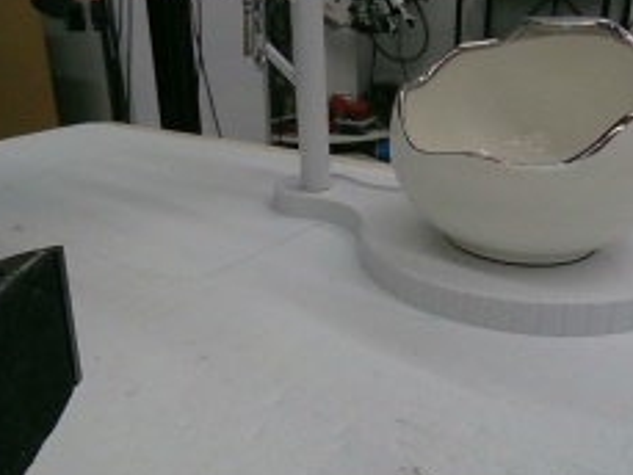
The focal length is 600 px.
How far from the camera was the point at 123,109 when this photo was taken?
151.1 cm

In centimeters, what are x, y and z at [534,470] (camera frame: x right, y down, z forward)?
(6.3, 6.8, 17.5)

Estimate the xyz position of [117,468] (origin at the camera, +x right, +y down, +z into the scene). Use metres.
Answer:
(-0.061, 0.071, 0.180)

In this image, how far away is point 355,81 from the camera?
2932 millimetres

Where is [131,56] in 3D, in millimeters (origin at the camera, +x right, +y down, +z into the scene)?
(-472, -461, 1518)

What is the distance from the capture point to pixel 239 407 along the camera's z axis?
0.207 m

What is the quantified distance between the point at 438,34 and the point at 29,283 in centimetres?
305.1

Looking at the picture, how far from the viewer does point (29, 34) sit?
1.451m

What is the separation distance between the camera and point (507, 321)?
25.0 centimetres

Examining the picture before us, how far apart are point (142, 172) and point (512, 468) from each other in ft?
1.365

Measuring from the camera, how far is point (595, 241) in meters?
0.257

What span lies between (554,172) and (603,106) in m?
0.079

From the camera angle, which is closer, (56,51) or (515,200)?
(515,200)

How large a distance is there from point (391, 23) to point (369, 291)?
2728 mm

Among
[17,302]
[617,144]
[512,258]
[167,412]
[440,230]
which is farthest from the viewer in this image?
[440,230]

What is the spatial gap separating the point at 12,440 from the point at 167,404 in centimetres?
14.2

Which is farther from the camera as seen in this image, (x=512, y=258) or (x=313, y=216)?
(x=313, y=216)

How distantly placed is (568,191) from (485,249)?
0.168 ft

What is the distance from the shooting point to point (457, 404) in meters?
0.205

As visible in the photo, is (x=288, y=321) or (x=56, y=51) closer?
(x=288, y=321)

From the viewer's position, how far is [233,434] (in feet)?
0.635

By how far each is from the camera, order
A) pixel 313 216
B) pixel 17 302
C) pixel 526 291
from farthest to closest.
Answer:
1. pixel 313 216
2. pixel 526 291
3. pixel 17 302

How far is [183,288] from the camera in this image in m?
0.298
